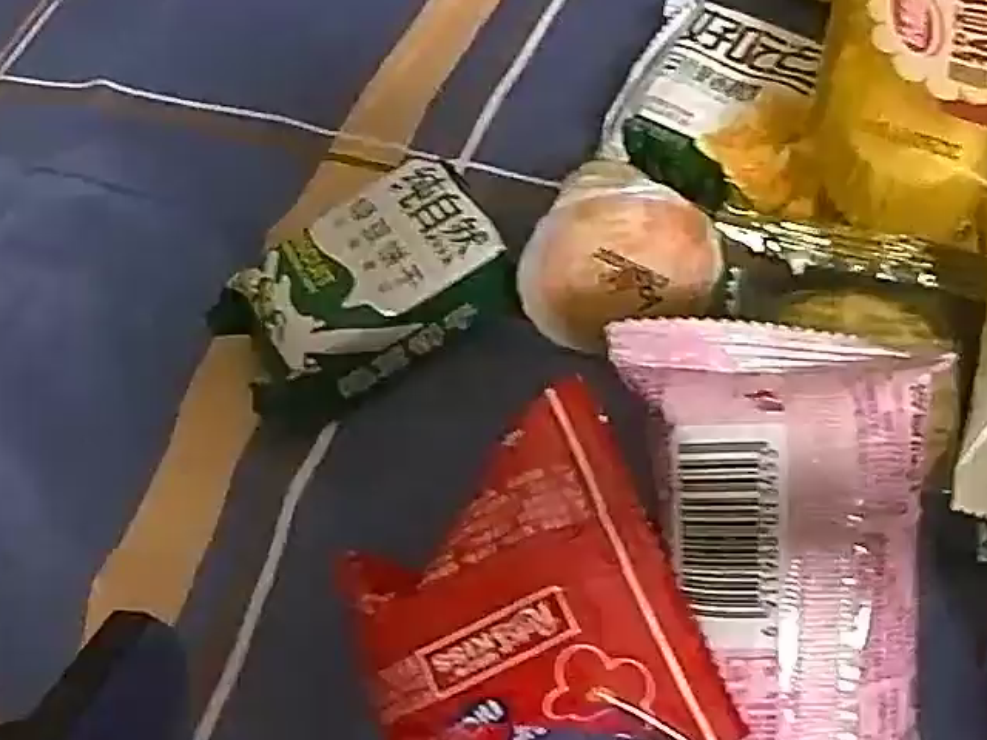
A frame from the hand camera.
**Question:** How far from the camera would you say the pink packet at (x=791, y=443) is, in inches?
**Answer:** Approx. 6.3 inches

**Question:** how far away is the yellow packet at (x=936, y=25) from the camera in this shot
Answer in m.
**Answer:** Approx. 0.183 meters

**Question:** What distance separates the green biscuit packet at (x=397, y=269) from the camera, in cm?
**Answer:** Approx. 22.4 centimeters

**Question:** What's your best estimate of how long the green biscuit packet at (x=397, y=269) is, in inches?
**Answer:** Approx. 2.6 inches

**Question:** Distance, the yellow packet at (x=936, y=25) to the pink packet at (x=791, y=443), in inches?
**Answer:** Approx. 3.8 inches

